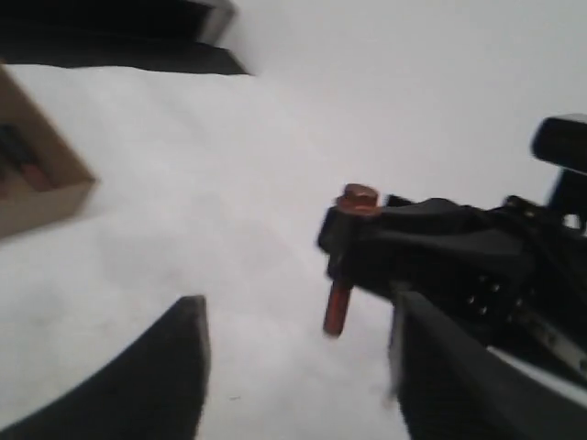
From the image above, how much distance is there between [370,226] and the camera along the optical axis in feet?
0.697

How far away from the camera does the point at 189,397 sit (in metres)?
0.085

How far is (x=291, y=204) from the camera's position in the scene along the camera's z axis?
2.052 feet

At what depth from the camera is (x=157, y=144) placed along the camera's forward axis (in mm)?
530

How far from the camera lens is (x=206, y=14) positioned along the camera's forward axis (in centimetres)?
76.4

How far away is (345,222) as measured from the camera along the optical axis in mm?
215

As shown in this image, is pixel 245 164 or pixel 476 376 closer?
pixel 476 376

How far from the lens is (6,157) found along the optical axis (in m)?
0.382

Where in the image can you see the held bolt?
[338, 307]

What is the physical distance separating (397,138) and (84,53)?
443 mm

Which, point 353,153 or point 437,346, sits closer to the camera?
point 437,346

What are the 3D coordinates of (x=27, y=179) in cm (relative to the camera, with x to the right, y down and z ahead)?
(-23.0, -1.8, 39.4)

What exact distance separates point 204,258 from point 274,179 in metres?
0.213

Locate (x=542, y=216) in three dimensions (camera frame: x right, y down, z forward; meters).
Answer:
(0.129, 0.008, 0.238)

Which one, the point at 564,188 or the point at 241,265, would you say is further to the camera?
the point at 241,265

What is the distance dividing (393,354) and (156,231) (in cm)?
37.6

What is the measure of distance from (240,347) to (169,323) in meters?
0.338

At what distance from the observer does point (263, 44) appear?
796 millimetres
